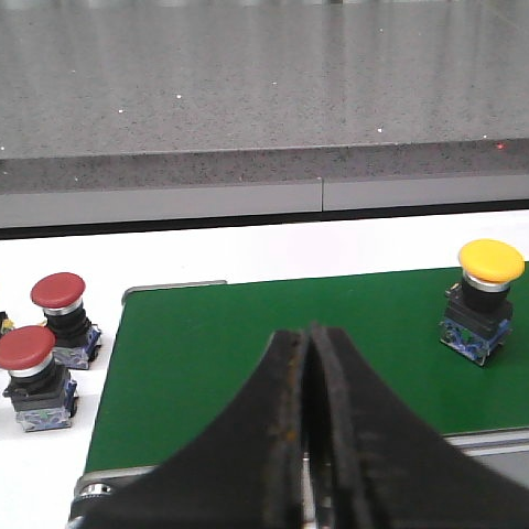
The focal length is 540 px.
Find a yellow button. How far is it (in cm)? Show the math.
Pixel: (488, 259)
Edges: (460, 261), (524, 261)
Span in the image = 524 - 460 = 64 px
Real span ≈ 3.7 cm
Depth = focal length × real span / span in the image = 540 × 3.7 / 64 = 31.2 cm
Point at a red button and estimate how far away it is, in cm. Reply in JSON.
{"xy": [57, 291], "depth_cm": 40.8}
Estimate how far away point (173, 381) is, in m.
0.346
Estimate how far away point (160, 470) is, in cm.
6.4
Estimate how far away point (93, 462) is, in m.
0.299
